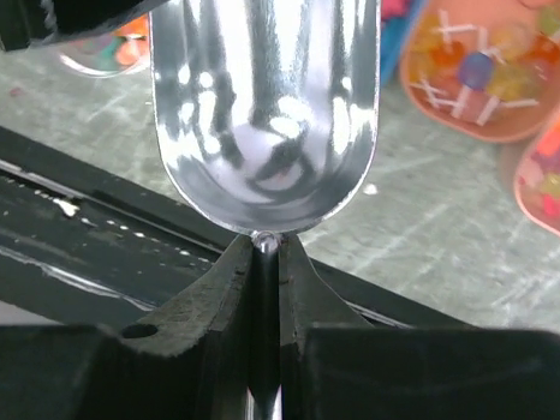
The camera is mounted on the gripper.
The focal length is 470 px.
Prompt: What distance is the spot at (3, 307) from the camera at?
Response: 41.8cm

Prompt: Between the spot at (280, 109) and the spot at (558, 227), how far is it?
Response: 26.9cm

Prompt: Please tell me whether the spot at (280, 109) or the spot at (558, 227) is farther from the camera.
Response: the spot at (558, 227)

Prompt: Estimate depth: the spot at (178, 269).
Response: 39.1cm

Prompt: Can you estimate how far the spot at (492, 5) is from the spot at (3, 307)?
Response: 45.1cm

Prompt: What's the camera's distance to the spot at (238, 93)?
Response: 12.3cm

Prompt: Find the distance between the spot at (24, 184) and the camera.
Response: 37.0cm

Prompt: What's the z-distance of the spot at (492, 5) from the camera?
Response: 28.5cm

